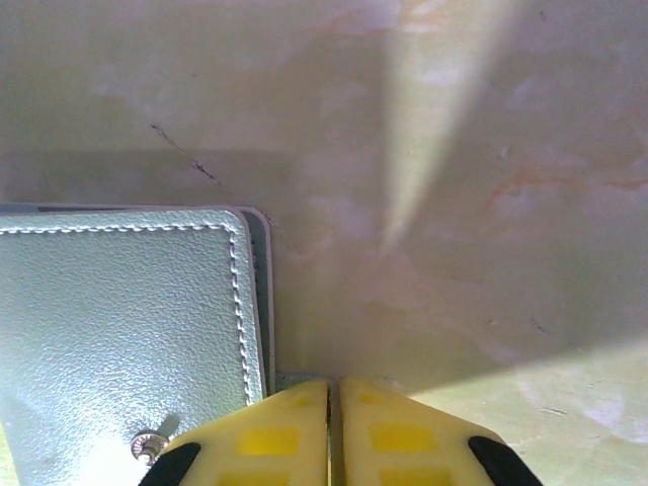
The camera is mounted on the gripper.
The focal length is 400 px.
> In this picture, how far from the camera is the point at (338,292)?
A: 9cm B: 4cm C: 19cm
A
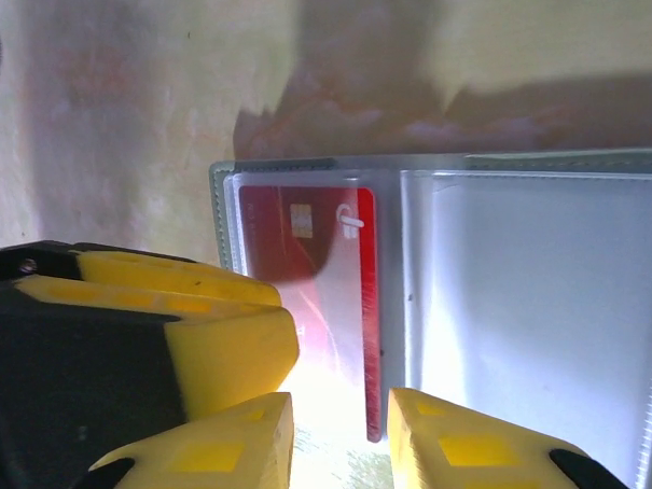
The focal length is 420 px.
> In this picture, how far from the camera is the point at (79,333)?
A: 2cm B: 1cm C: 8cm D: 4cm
C
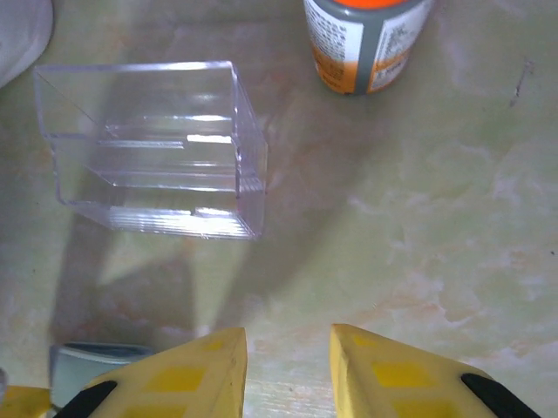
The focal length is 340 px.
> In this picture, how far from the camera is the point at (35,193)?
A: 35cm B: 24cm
B
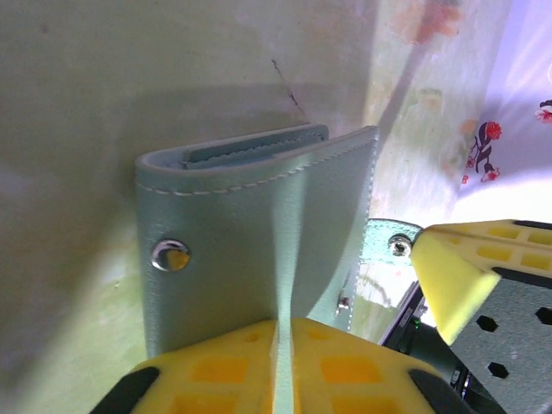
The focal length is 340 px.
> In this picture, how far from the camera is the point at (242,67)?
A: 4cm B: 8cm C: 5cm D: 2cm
B
